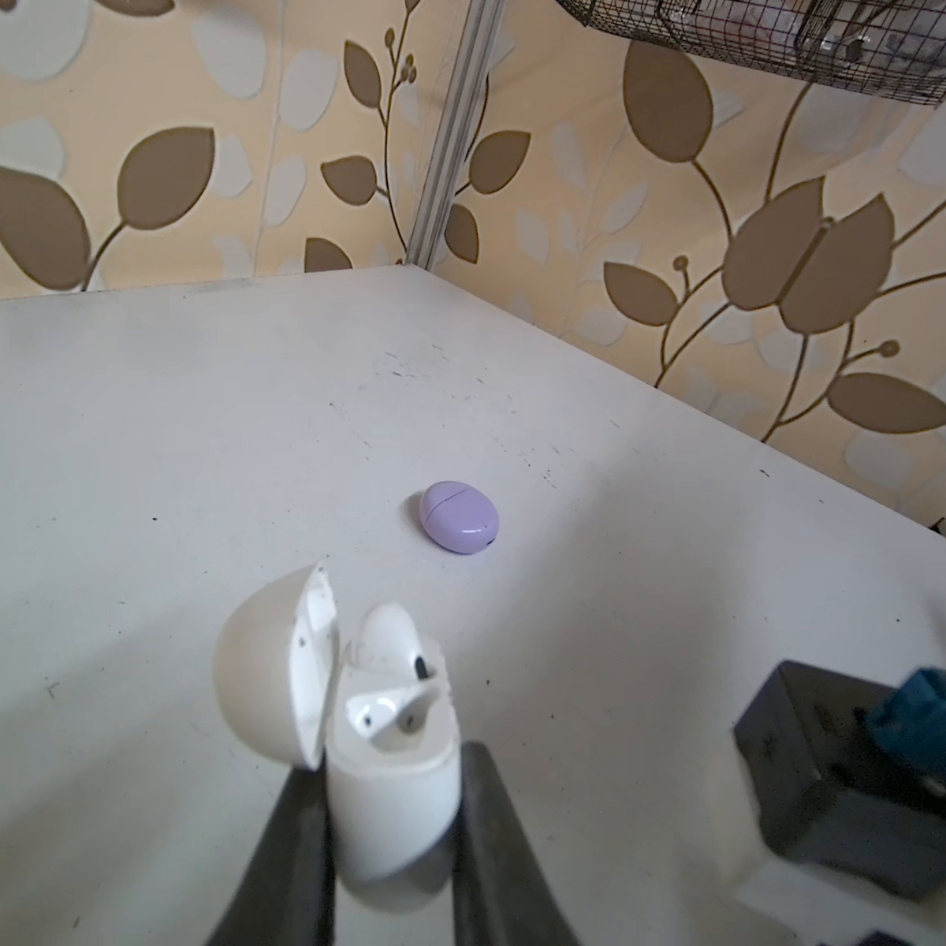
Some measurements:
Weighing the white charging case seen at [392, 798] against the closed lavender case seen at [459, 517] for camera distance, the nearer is the white charging case.
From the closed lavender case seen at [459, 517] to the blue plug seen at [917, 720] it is 8 in.
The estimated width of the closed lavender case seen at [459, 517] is 2 in.
